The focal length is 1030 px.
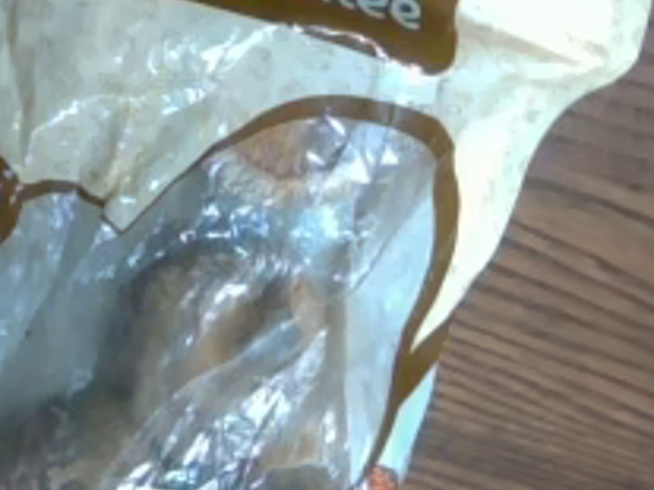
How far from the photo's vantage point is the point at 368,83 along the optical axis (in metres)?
0.210

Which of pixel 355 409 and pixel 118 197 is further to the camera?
pixel 355 409

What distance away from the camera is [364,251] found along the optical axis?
232mm

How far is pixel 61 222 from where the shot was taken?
8.14 inches

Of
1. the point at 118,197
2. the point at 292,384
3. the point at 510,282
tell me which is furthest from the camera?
the point at 510,282

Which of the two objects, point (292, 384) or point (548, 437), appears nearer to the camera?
point (292, 384)

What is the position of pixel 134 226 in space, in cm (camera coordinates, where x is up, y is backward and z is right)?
(0.4, -20.9, -4.0)

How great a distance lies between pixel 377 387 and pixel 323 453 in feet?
0.068

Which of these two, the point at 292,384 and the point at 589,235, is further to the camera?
the point at 589,235

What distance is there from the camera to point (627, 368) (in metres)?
0.282

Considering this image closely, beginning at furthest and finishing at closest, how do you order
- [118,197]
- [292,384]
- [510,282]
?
[510,282]
[292,384]
[118,197]

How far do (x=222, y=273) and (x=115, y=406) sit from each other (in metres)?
0.037

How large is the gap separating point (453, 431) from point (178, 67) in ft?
0.417

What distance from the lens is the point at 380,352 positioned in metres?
0.244

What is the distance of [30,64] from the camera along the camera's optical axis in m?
0.197

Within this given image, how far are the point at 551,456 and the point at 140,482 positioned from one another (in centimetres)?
11.8

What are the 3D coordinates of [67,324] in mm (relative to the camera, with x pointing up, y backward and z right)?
(-17, -216, -55)

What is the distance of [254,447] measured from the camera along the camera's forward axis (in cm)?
22.5

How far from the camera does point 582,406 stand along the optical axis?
0.282 m

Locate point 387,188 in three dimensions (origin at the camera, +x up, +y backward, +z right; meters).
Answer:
(0.012, -0.226, 0.012)

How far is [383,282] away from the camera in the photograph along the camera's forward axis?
0.239 metres

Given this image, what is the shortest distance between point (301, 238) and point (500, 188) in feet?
0.171

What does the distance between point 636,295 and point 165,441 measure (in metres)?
0.128
